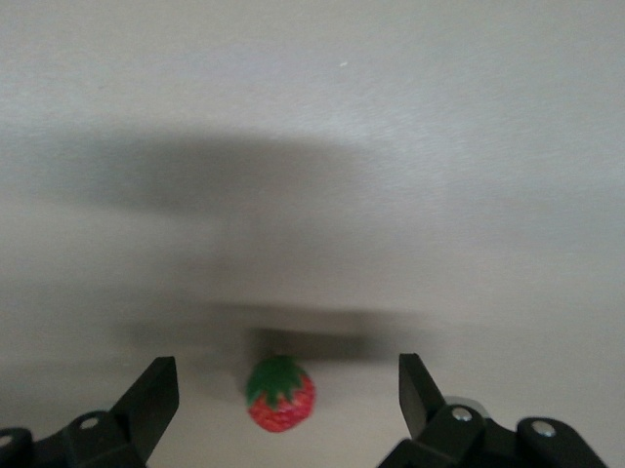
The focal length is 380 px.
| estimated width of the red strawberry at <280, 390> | 3 centimeters. |
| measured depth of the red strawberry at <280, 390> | 17 centimeters. |
